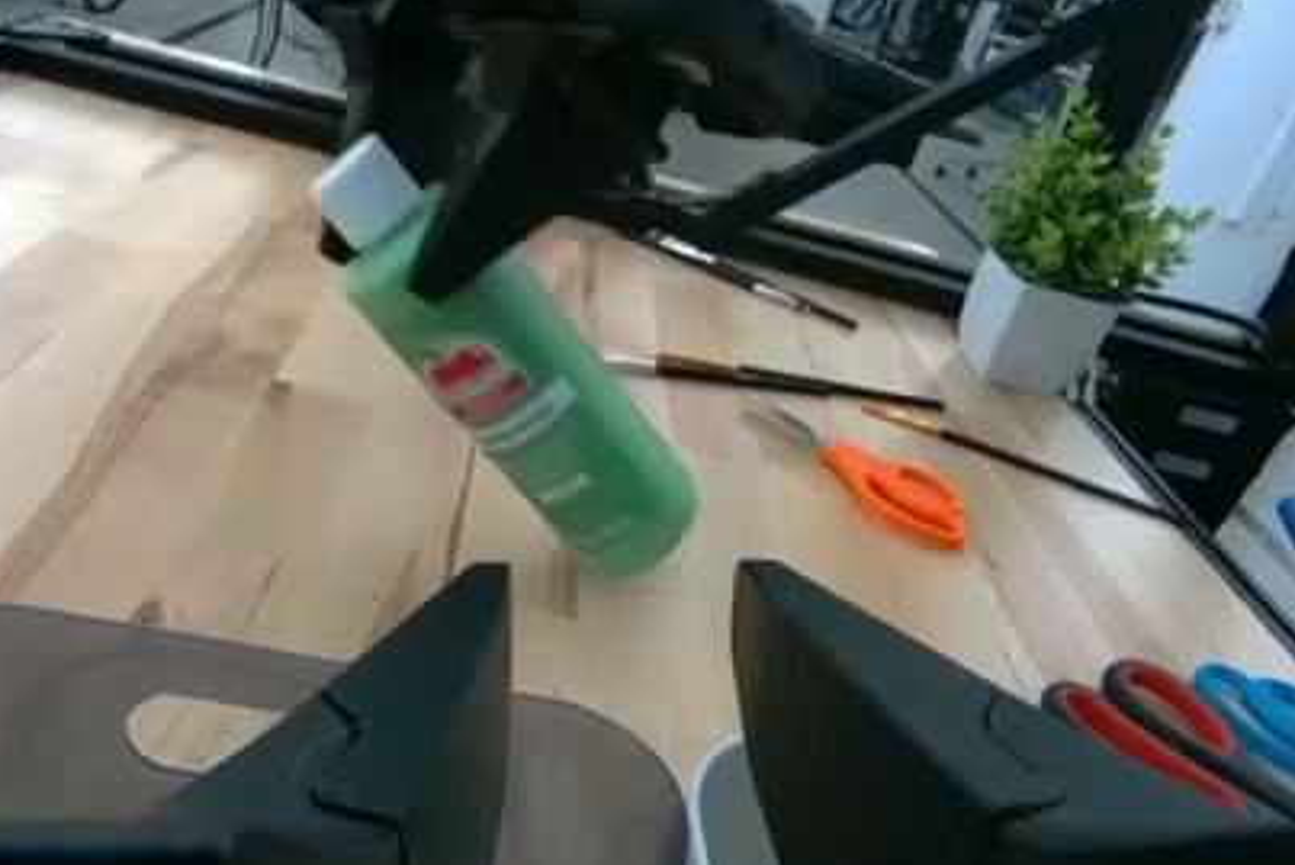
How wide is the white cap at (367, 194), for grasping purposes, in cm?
roughly 2.6 cm
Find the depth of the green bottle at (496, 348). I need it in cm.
roughly 30.3 cm
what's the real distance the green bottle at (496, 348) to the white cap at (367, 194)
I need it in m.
roughly 0.057 m
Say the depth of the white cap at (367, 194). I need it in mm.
roughly 291 mm
